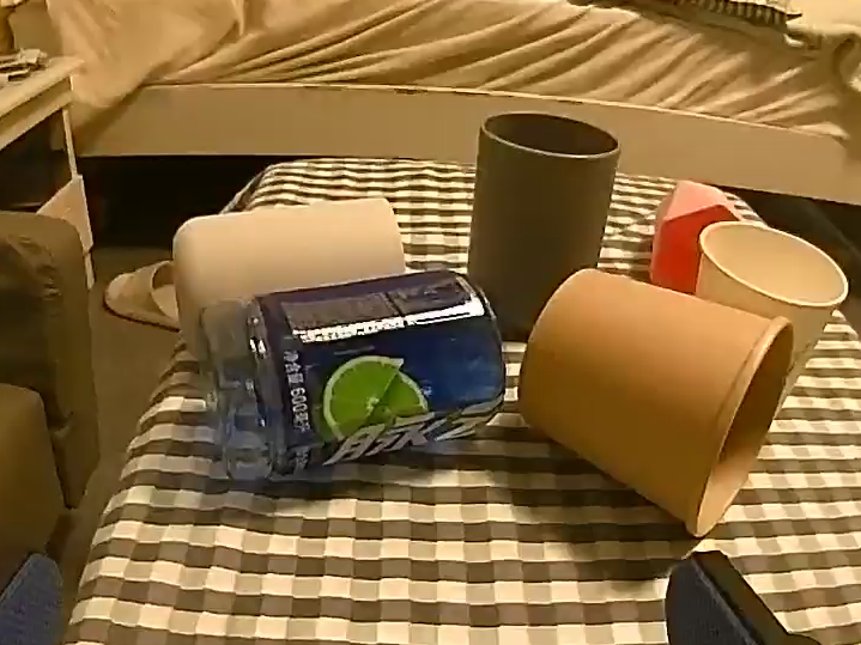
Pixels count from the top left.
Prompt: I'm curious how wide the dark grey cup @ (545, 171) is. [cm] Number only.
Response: 6.5

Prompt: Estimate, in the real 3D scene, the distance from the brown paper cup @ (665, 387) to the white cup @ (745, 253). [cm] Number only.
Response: 11.6

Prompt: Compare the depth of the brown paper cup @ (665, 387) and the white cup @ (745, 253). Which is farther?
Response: white cup

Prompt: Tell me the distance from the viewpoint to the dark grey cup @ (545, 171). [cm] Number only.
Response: 32.5

